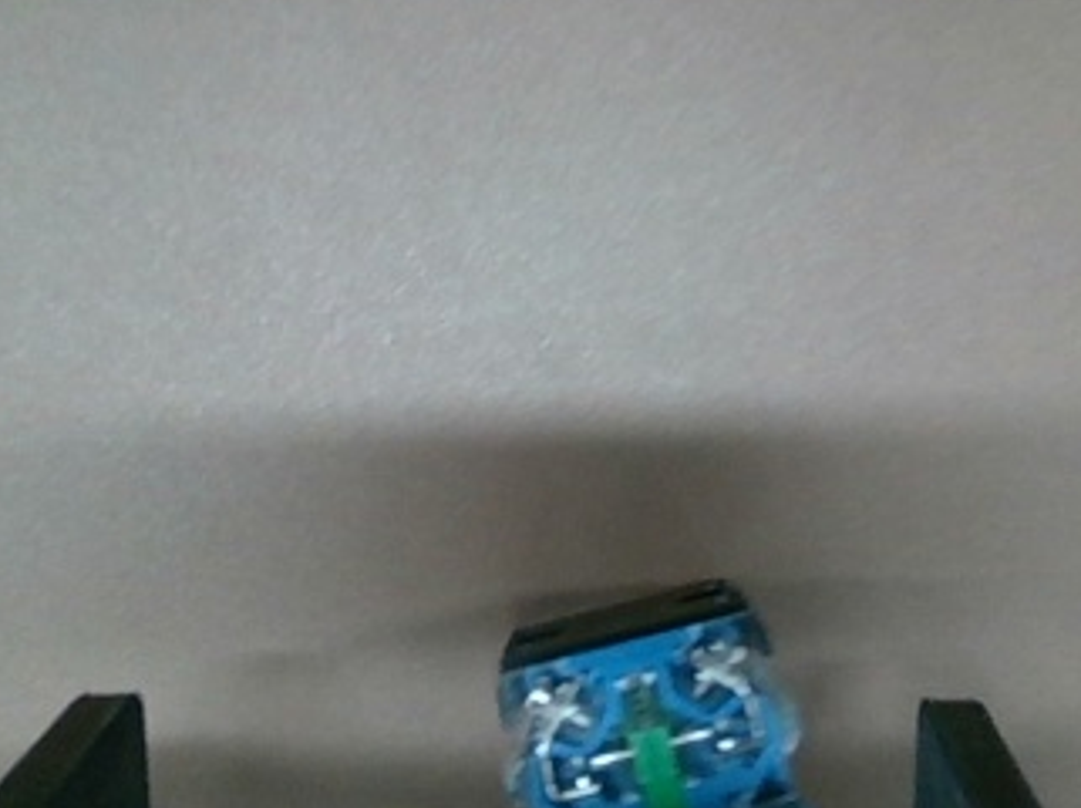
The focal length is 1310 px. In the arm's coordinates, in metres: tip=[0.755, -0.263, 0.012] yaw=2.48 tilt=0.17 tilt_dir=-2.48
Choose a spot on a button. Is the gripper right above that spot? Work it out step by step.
Button: at (648, 776)
Going straight down, the gripper lands at: (534, 725)
Error right in the picture ~ 0.014 m
Error up in the picture ~ -0.007 m
Picture right, in the arm's axes = (cos(yaw), sin(yaw)) = (cos(2.48), sin(2.48)) = (-0.789, 0.614)
Picture up, in the arm's axes = (-sin(yaw), cos(yaw)) = (-0.614, -0.789)
Move = error right * picture right + error up * picture up = 0.014 * (-0.789, 0.614) + (-0.007) * (-0.614, -0.789) = (-0.007, 0.014) m
Goal = tip + move = (0.755, -0.263) + (-0.007, 0.014) = (0.748, -0.249) m
Length of the move = sqrt((-0.007)**2 + 0.014**2) = 0.016 m
Lined up (within 0.02 m)? 0.016 < 0.02, so yes
